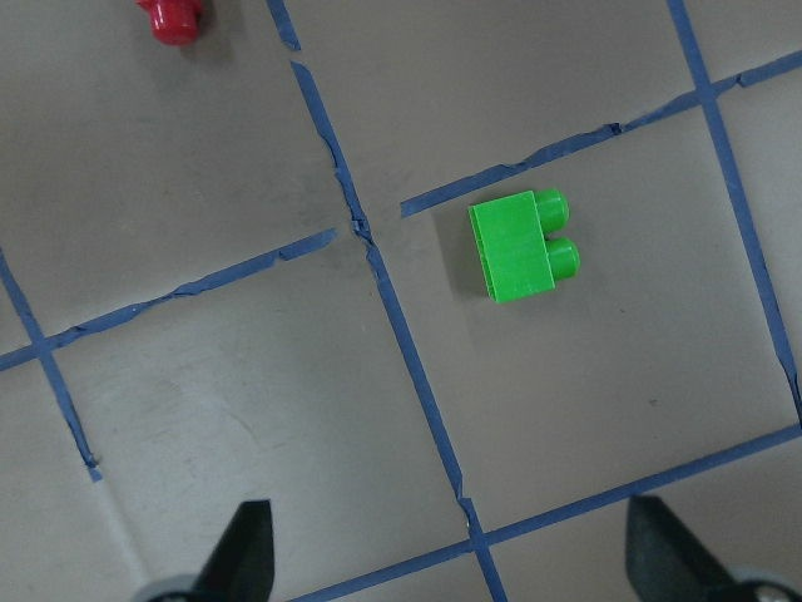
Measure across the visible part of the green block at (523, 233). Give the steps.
Physical size ≈ 6.1 cm
Endpoints: (514, 195), (539, 292)
Size in pixels = √((539 − 514)² + (292 − 195)²) = 100 px
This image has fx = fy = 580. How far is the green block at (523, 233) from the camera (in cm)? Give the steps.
Depth = focal length × physical size ÷ size in pixels = 580 × 6.1 ÷ 100 = 35.4 cm
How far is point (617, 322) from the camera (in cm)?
39.3
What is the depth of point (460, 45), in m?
0.37
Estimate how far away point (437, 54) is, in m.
0.37
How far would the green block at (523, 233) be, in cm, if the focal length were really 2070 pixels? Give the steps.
Depth = focal length × physical size ÷ size in pixels = 2070 × 6.1 ÷ 100 = 126.3 cm
